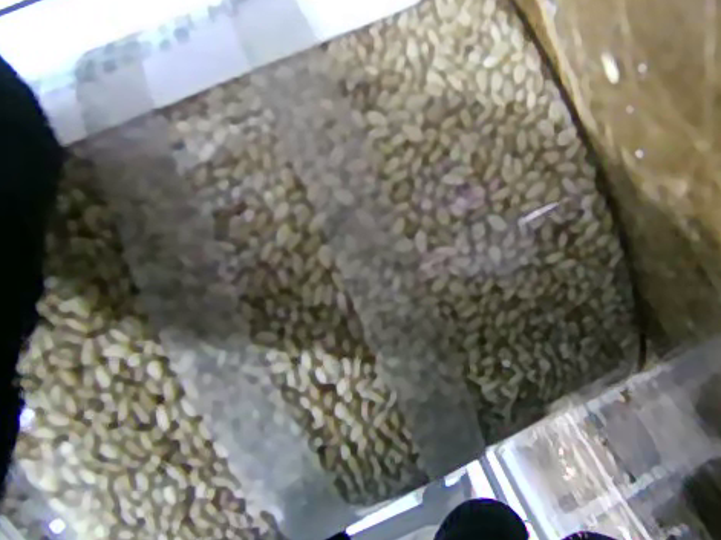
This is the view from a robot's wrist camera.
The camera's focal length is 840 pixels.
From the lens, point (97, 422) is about 9.7 cm away.
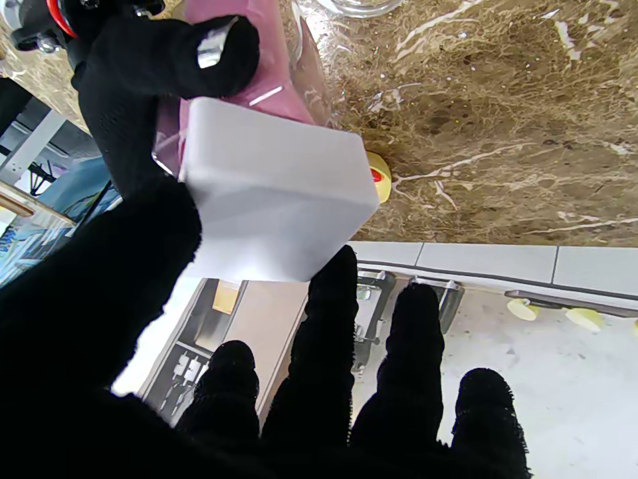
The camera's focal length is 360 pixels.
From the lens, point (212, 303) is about 109.0 cm away.
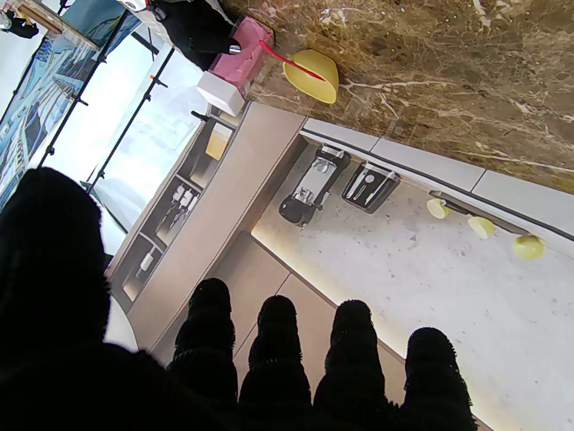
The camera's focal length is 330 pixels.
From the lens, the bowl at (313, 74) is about 48.4 cm away.
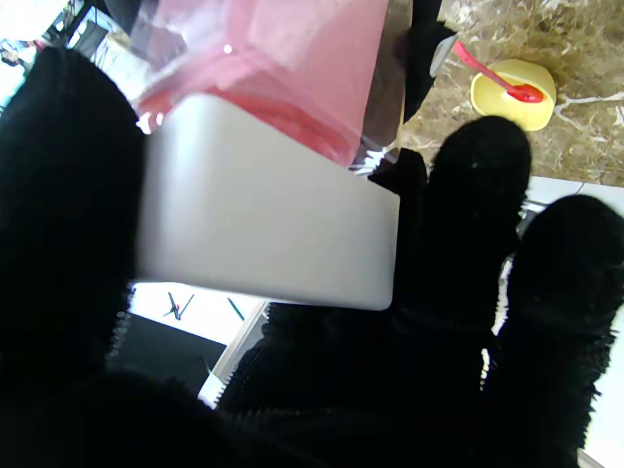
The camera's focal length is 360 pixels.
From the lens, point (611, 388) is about 46.2 cm away.
